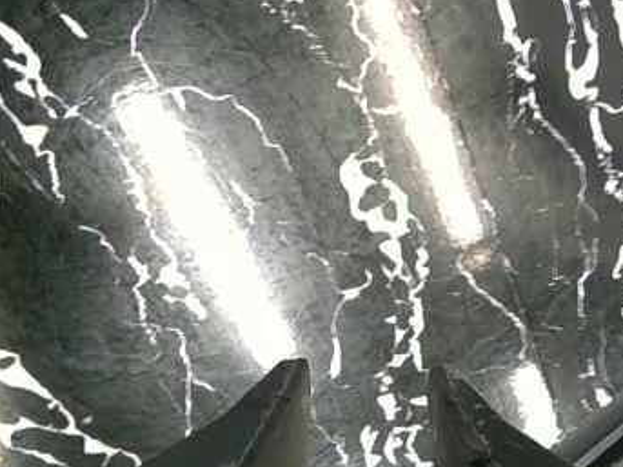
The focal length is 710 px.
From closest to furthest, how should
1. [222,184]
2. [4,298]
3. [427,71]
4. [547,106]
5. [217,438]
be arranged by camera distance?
[217,438] → [4,298] → [222,184] → [427,71] → [547,106]

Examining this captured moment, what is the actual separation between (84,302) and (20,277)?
0.077 ft

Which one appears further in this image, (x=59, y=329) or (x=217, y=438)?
(x=59, y=329)

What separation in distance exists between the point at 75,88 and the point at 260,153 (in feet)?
0.233

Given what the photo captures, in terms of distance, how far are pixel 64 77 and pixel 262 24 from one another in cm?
7.5

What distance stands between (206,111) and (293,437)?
6.67 inches

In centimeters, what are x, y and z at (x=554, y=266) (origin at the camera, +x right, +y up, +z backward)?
(12.7, -1.7, -35.8)

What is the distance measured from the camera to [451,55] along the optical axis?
0.315 metres

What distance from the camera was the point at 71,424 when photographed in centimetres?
27.6

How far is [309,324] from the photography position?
12.14 inches

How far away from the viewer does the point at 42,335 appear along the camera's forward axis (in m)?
0.267

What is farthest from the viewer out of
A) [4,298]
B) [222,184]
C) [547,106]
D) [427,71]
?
[547,106]

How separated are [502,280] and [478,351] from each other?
38 millimetres

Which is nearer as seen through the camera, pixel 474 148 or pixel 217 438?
pixel 217 438

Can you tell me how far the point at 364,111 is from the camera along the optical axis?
0.992 ft

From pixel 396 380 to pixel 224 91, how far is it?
0.153m

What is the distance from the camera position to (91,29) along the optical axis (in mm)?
258

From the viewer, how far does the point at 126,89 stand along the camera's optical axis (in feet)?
0.870

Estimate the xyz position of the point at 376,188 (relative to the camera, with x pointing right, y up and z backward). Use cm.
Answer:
(2.9, 2.0, -31.1)

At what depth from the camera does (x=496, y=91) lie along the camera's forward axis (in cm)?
32.7

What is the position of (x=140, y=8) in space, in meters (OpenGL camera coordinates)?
(-0.060, 0.079, -0.263)

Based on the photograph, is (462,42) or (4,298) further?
(462,42)

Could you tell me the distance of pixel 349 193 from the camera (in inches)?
12.06
